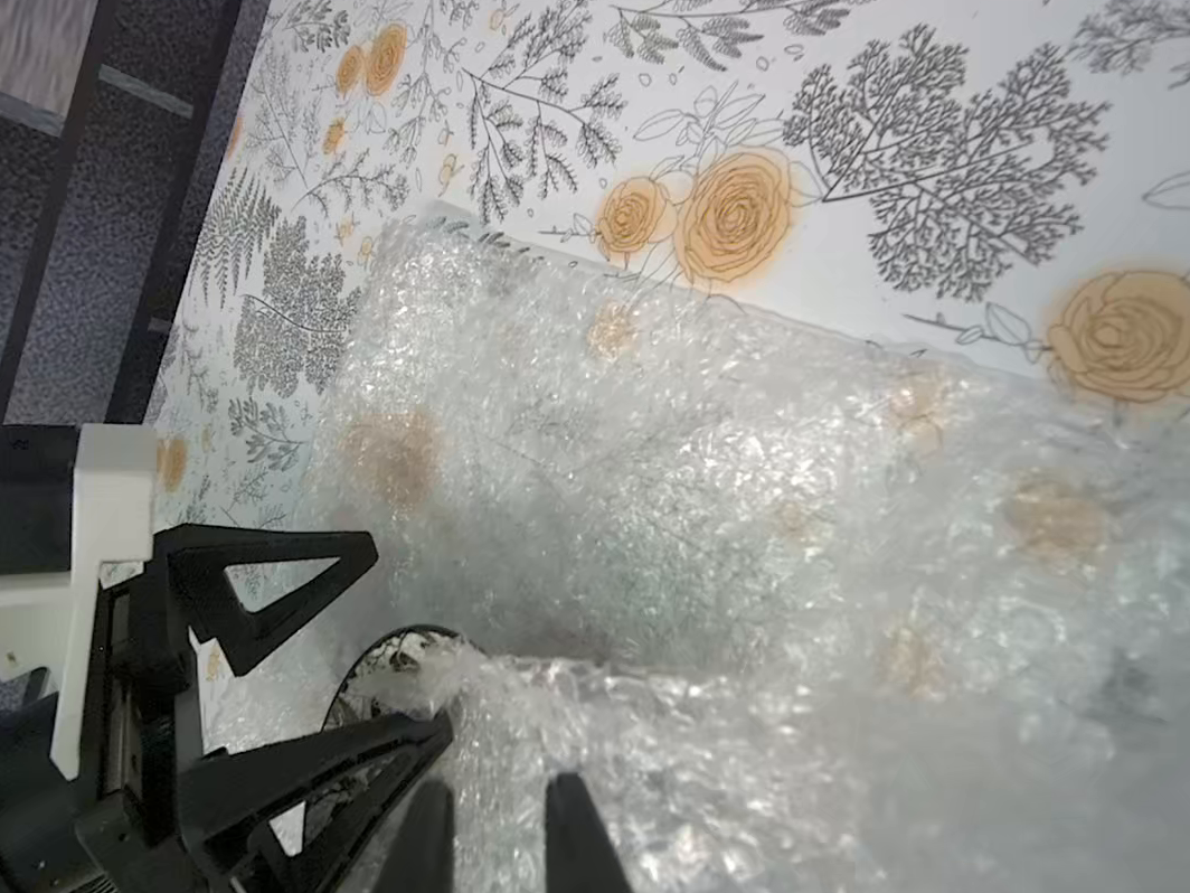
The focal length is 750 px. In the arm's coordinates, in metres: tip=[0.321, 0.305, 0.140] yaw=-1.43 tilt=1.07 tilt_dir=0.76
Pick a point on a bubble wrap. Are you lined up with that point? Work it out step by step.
Bubble wrap: pixel (1027, 701)
Spot straight below the gripper: (493, 821)
Offset right in the picture ≈ 0.031 m
Offset up in the picture ≈ 0.012 m
Picture right, in the arm's axes = (cos(yaw), sin(yaw)) = (cos(-1.43), sin(-1.43)) = (0.140, -0.990)
Picture up, in the arm's axes = (-sin(yaw), cos(yaw)) = (0.990, 0.140)
Move = offset right × picture right + offset up × picture up = 0.031 × (0.140, -0.990) + 0.012 × (0.990, 0.140) = (0.016, -0.029) m
Target = tip + move = (0.321, 0.305) + (0.016, -0.029) = (0.337, 0.276) m
Length of the move = √(0.016² + (-0.029)²) = 0.033 m
Lined up (within 0.02 m)? 0.033 ≥ 0.02, so no
